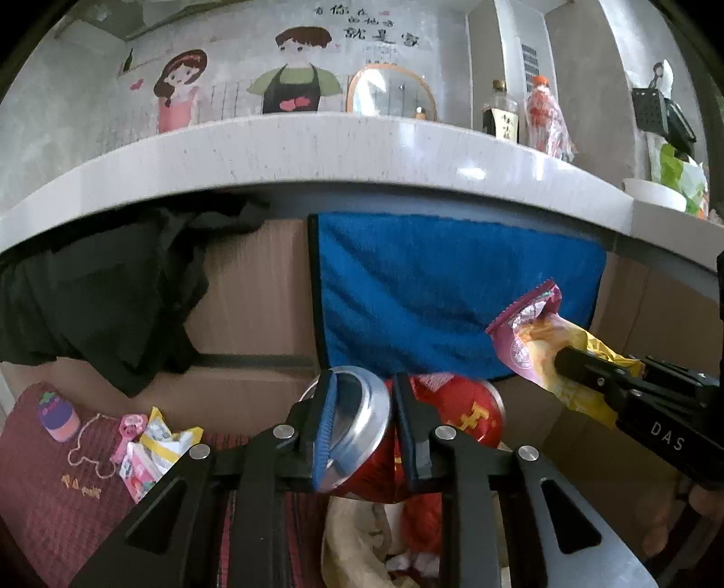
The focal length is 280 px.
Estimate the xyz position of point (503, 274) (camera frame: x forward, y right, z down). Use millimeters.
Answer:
(239, 133, -30)

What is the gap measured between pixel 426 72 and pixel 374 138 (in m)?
0.74

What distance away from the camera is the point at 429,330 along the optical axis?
0.25 m

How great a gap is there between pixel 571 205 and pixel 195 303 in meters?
0.36

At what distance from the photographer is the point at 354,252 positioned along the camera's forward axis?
218 millimetres

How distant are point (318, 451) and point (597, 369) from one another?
149mm

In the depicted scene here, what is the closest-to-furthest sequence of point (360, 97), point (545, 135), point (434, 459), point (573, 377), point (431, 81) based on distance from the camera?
point (434, 459), point (573, 377), point (545, 135), point (360, 97), point (431, 81)

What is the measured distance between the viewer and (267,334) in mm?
249

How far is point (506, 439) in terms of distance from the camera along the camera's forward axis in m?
0.37

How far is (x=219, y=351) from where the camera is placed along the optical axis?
0.25m

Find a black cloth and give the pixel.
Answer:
(104, 298)

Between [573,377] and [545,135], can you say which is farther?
[545,135]

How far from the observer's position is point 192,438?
0.24m

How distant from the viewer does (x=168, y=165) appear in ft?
0.51

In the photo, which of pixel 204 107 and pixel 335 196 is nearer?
pixel 335 196

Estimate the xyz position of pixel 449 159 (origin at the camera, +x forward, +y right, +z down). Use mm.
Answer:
(185, 66, -112)

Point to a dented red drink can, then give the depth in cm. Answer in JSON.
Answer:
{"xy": [457, 411], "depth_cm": 11.0}

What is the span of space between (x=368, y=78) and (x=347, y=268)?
614 mm

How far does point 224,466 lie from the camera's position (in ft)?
0.21

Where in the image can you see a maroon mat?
(45,489)
